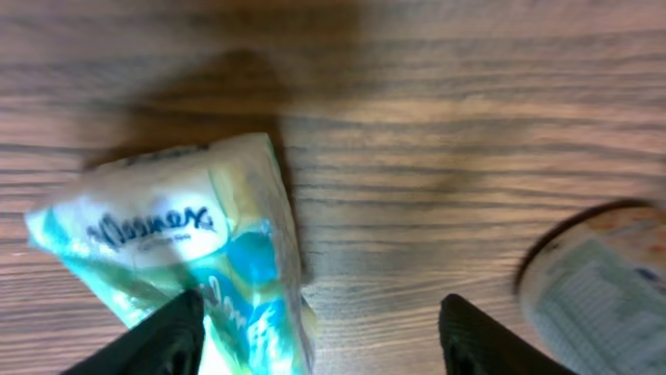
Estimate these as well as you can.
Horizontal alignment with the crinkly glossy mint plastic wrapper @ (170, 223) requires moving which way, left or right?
left
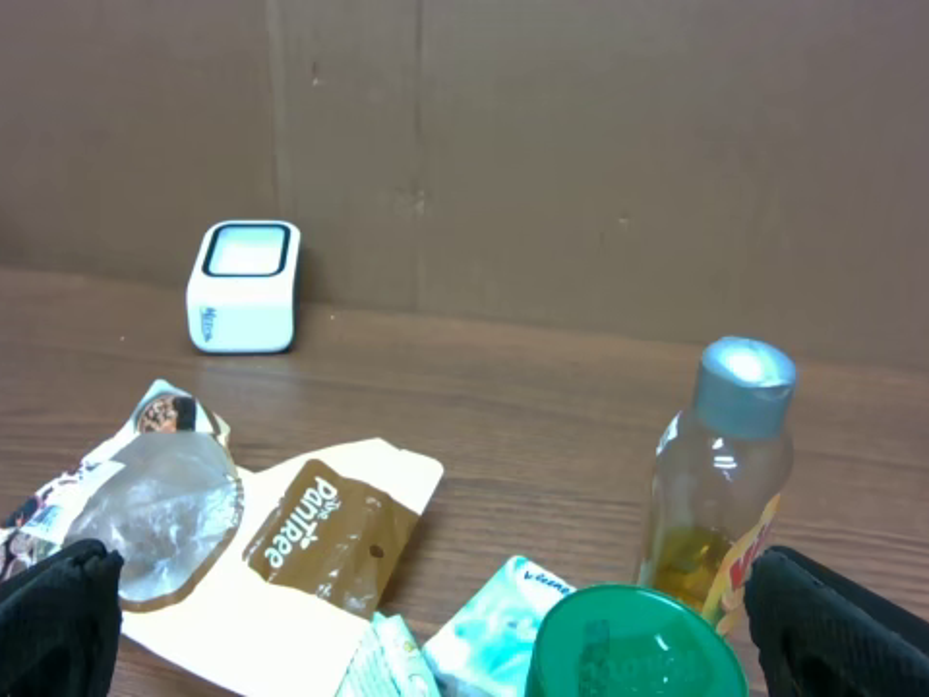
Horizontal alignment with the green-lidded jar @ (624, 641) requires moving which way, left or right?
right
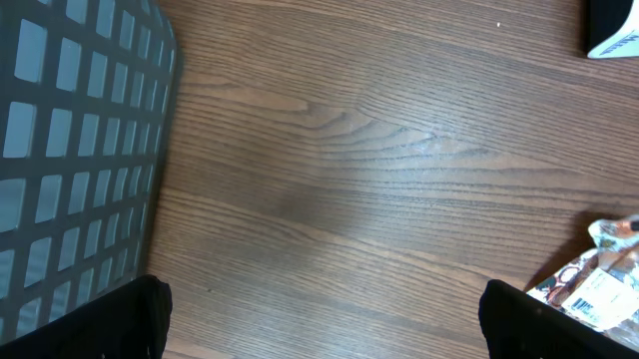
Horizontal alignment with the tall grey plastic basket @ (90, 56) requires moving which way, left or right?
left
